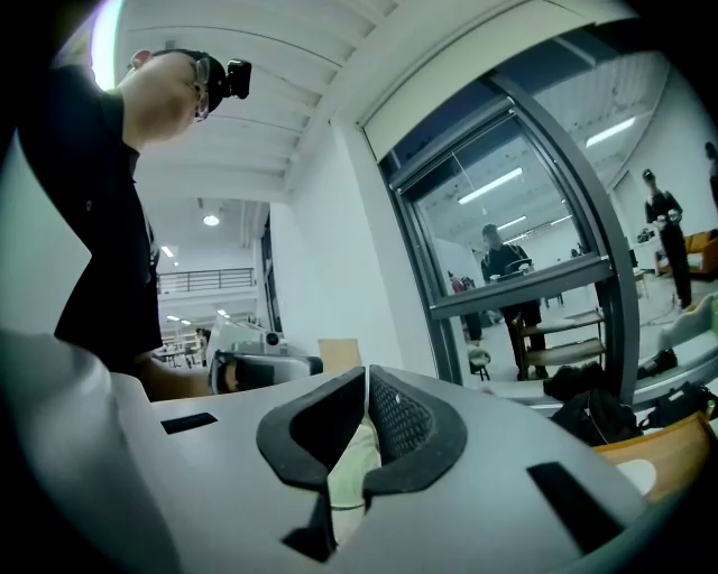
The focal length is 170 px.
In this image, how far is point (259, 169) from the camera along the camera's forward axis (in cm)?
155.3

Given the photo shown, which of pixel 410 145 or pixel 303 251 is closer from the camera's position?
pixel 410 145

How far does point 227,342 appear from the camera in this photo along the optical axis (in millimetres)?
157

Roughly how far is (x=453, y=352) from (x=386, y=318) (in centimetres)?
55.5

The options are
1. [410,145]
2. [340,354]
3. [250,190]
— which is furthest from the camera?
[250,190]

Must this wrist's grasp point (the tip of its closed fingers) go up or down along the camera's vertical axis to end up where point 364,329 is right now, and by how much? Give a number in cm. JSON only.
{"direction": "down", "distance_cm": 18.5}

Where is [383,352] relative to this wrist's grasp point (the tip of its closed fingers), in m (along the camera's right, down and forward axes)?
(0.102, 0.280, 0.699)

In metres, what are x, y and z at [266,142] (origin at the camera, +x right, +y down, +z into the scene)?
(-0.978, -1.433, 1.262)

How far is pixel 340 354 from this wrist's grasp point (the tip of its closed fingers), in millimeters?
1115

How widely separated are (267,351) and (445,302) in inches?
32.42

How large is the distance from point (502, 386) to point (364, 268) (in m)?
1.22

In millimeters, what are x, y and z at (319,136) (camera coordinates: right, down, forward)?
(-399, -1330, 1195)

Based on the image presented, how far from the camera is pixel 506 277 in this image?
606mm

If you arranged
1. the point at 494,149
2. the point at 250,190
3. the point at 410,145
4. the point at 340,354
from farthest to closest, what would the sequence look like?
the point at 250,190 → the point at 340,354 → the point at 410,145 → the point at 494,149

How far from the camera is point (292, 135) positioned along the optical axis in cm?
127.3

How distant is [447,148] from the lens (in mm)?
689

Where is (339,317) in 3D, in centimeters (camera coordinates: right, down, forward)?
(-16.4, 21.6, 111.2)

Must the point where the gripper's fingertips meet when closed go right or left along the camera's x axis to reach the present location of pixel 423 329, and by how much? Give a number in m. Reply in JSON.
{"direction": "right", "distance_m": 0.317}

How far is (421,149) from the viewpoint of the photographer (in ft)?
2.62

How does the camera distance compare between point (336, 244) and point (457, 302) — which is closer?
point (457, 302)

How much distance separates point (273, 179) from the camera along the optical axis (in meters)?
1.68

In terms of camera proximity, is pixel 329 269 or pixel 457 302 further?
pixel 329 269

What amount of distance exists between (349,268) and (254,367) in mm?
865

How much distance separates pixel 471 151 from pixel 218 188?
224.3 centimetres

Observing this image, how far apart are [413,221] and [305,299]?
46.32 inches

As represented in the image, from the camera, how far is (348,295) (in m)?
1.01

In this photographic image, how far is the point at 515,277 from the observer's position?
568 mm
